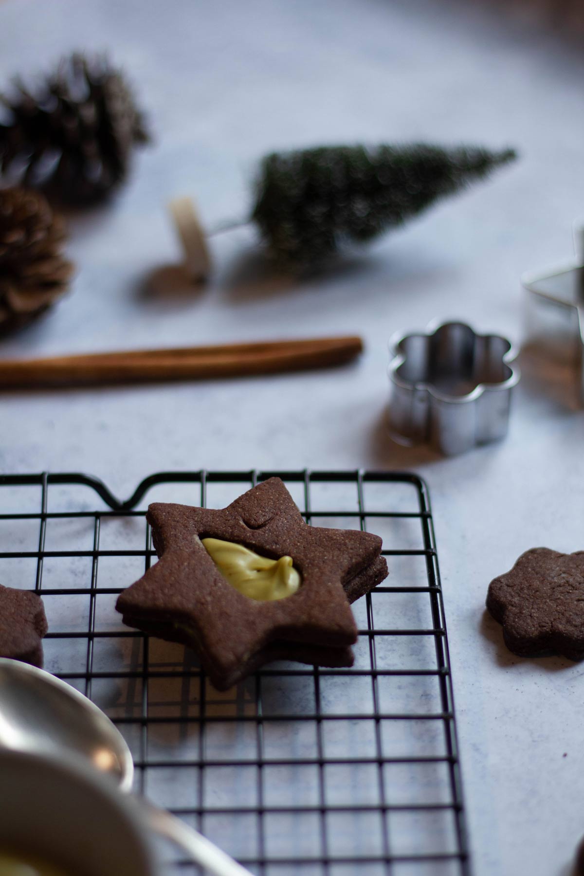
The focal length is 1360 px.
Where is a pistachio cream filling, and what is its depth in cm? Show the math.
Position in the image: (253, 570)
Edge pixels: (202, 543), (296, 591)
Span in the image = sqrt((296 - 202)^2 + (591 - 543)^2) = 106 px
Physical span ≈ 2.6 cm
Distance = focal length * physical span / span in the image = 1360 * 2.6 / 106 = 33.4 cm
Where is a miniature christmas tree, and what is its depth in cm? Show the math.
Position in the image: (354, 193)
Edge pixels: (254, 220), (511, 152)
Span in the image = sqrt((511 - 254)^2 + (220 - 152)^2) = 266 px
Physical span ≈ 9.2 cm
Distance = focal length * physical span / span in the image = 1360 * 9.2 / 266 = 47.0 cm
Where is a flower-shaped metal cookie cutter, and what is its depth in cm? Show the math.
Position in the image: (450, 387)
Edge pixels: (391, 428), (511, 347)
Span in the image = sqrt((511 - 391)^2 + (428 - 347)^2) = 145 px
Physical span ≈ 4.5 cm
Distance = focal length * physical span / span in the image = 1360 * 4.5 / 145 = 42.2 cm
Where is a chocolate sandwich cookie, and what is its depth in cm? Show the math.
Position in the image: (253, 582)
Edge pixels: (124, 591), (376, 582)
Span in the image = sqrt((376 - 124)^2 + (591 - 582)^2) = 252 px
Physical span ≈ 6.3 cm
Distance = focal length * physical span / span in the image = 1360 * 6.3 / 252 = 34.0 cm
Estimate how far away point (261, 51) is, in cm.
62.7
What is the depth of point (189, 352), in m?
0.45
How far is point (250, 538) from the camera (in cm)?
34.9
